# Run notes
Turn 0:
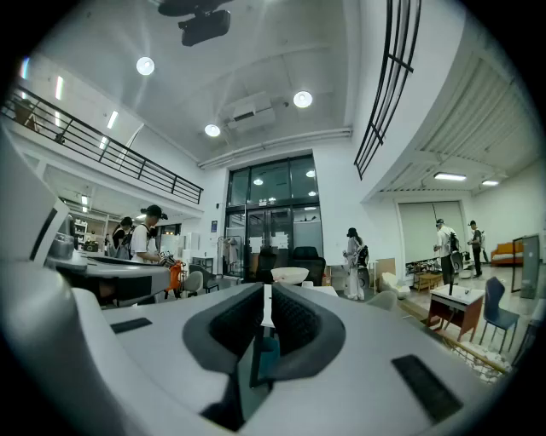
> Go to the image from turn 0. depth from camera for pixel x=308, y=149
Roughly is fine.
around 13 feet
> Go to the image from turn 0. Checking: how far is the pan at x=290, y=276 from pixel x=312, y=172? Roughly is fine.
around 13 feet
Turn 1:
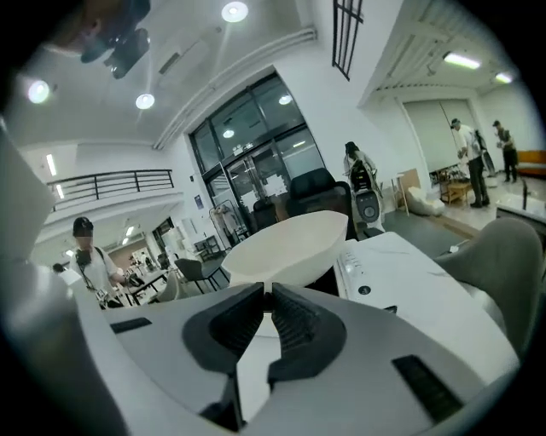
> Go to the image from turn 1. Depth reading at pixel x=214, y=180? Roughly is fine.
around 12 feet
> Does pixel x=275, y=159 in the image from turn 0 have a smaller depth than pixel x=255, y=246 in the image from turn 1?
nope
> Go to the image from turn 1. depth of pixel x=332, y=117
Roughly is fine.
around 7 feet
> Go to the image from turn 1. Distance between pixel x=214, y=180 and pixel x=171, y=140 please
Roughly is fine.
around 8 feet
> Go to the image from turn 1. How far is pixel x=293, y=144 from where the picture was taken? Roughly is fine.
around 9 feet
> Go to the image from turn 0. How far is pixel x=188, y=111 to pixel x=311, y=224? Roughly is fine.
around 17 feet
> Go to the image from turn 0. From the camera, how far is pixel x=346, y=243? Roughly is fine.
around 10 feet
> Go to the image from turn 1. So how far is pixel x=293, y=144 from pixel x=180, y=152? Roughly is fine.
around 12 feet
